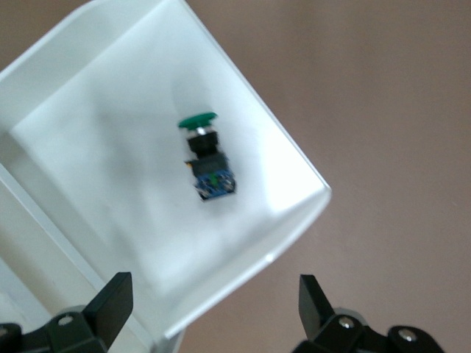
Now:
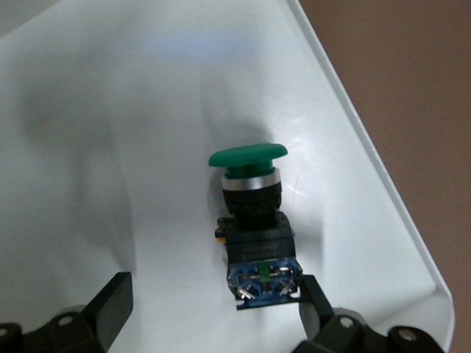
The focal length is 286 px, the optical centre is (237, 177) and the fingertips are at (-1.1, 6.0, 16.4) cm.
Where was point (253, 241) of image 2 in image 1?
[204, 163]
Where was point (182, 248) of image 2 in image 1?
[172, 182]
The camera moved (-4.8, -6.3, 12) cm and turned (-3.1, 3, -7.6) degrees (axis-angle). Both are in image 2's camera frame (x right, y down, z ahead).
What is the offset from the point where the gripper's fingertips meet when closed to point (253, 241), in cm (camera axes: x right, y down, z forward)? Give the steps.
Match in image 1: (204, 163)
Lens distortion: small
Corrected for the turn = (204, 163) rotated by (3.1, -3, 7.6) degrees = (192, 142)
Disparity in y = 142 - 241 = -99 px
Pixels from centre = 142 - 177 = -35 px
Depth = (focal length · move down - pixels from centre · move ahead) / disparity = (286 · (-6.3) - (-35) · 12) / (-99) = (-1801.8 - (-420)) / (-99) = -1381.8 / (-99) = 14.0 cm
Right of the camera = (x - centre x) · depth / focal length = (253 - 237) · 14.0 / 286 = 0.8 cm
Down from the camera = (y - centre y) · depth / focal length = (241 - 177) · 14.0 / 286 = 3.1 cm
Offset = (right, down, depth) - fingertips = (0.8, 3.1, 14.0) - (-1.1, 6.0, 16.4) = (1.9, -2.9, -2.4) cm
Is that point where the fingertips would close? no
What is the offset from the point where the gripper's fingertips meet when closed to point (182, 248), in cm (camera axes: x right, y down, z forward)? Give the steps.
Match in image 1: (172, 182)
Lens distortion: small
Corrected for the turn = (172, 182) rotated by (3.1, -3, 7.6) degrees = (157, 157)
Disparity in y = 157 - 248 = -91 px
Pixels from centre = 157 - 177 = -20 px
Depth = (focal length · move down - pixels from centre · move ahead) / disparity = (286 · (-6.3) - (-20) · 12) / (-91) = (-1801.8 - (-240)) / (-91) = -1561.8 / (-91) = 17.2 cm
Right of the camera = (x - centre x) · depth / focal length = (182 - 237) · 17.2 / 286 = -3.3 cm
Down from the camera = (y - centre y) · depth / focal length = (248 - 177) · 17.2 / 286 = 4.3 cm
Offset = (right, down, depth) - fingertips = (-3.3, 4.3, 17.2) - (-1.1, 6.0, 16.4) = (-2.2, -1.7, 0.8) cm
Is that point where the fingertips would close? maybe
